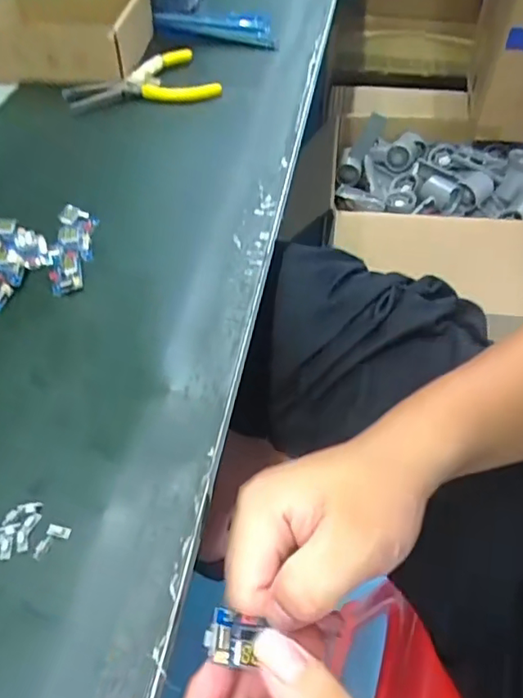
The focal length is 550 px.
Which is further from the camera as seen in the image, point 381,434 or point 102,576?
point 381,434

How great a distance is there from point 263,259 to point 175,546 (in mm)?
220

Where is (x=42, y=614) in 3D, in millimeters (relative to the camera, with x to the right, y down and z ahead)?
(-102, 124, 250)

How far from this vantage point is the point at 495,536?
0.407 m

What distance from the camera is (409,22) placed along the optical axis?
1632 mm

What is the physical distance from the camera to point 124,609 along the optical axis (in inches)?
9.93

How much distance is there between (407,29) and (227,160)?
1.433m

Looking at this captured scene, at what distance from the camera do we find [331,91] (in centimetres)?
154.6

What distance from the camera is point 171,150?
1.770ft

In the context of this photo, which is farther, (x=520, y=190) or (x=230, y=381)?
(x=520, y=190)

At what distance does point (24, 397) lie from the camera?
0.329 meters

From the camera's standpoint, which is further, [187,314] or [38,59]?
[38,59]

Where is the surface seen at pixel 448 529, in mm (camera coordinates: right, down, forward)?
(142, 137, 416)

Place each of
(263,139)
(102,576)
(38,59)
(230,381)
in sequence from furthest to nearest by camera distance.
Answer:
(38,59)
(263,139)
(230,381)
(102,576)

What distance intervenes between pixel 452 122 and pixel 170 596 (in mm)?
1253

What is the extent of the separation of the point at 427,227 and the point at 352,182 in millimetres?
244

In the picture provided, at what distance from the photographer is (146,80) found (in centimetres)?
57.9

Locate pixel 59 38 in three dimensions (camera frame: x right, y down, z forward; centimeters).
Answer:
(-20.8, -32.0, 56.8)

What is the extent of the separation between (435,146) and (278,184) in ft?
2.854

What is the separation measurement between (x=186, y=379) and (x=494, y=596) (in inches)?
10.94

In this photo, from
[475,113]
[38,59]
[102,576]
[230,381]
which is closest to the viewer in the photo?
[102,576]

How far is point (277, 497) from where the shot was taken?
252 millimetres

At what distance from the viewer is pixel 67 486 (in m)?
0.290
